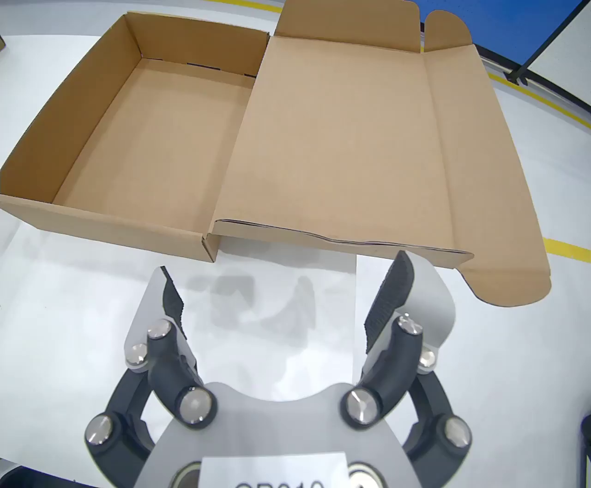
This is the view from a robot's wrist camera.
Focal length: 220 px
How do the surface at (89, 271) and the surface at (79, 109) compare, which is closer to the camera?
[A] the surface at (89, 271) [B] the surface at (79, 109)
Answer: [A] the surface at (89, 271)
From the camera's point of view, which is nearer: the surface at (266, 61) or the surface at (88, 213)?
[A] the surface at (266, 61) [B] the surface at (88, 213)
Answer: [B] the surface at (88, 213)
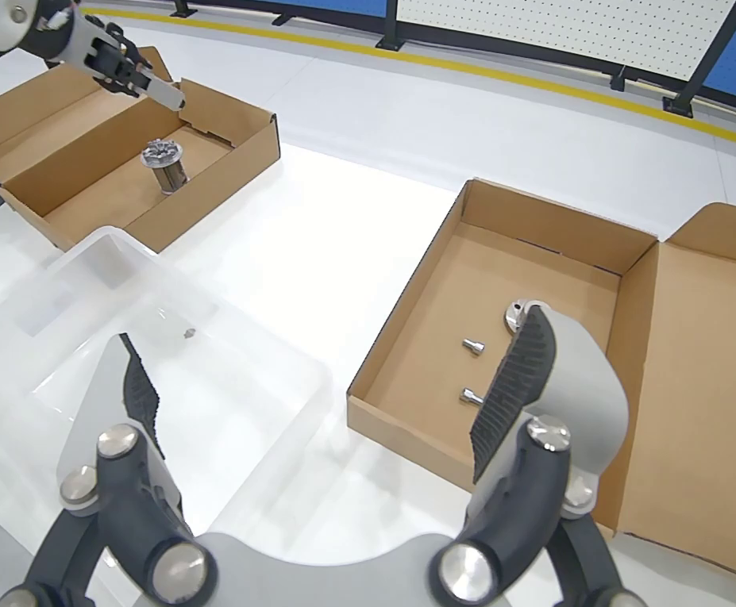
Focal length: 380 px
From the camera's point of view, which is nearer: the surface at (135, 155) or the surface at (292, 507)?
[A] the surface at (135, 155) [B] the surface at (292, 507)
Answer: [B] the surface at (292, 507)
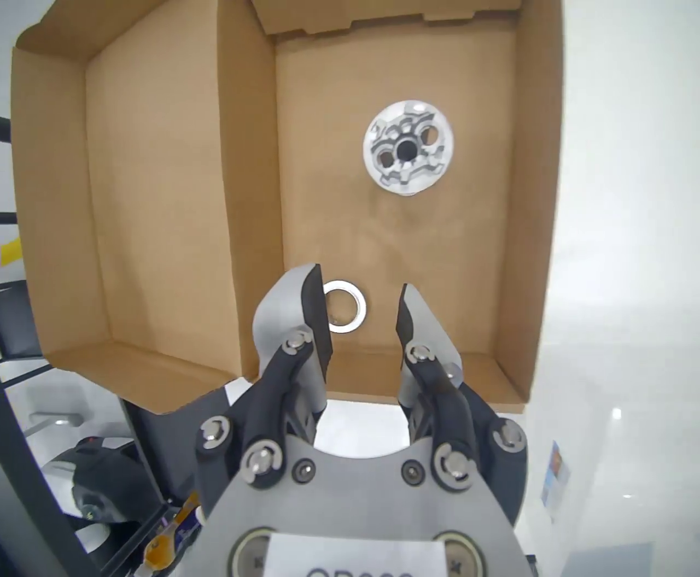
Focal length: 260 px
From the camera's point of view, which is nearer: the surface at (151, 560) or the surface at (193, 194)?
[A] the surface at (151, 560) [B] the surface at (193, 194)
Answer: [B] the surface at (193, 194)
